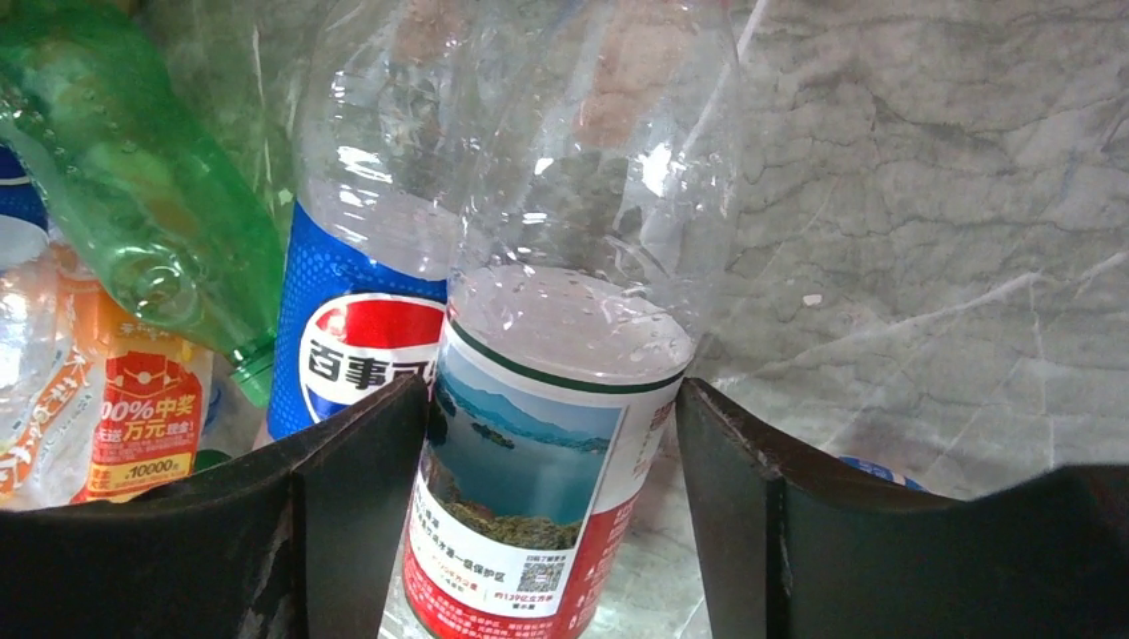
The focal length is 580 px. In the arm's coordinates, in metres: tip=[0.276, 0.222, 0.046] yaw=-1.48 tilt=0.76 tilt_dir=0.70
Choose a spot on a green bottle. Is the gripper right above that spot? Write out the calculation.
Green bottle: at (159, 213)
Spot straight below the gripper: (552, 389)
Gap right in the image: about -0.150 m
Gap up in the image: about 0.040 m
Image right, in the arm's axes = (cos(yaw), sin(yaw)) = (cos(-1.48), sin(-1.48)) = (0.091, -0.996)
Image up, in the arm's axes = (-sin(yaw), cos(yaw)) = (0.996, 0.091)
Move = gap right * image right + gap up * image up = -0.150 * (0.091, -0.996) + 0.040 * (0.996, 0.091) = (0.026, 0.153) m
Goal = tip + move = (0.276, 0.222) + (0.026, 0.153) = (0.302, 0.375) m
Length of the move = sqrt(0.026^2 + 0.153^2) = 0.155 m
Lined up (within 0.02 m)? 0.155 >= 0.02, so no
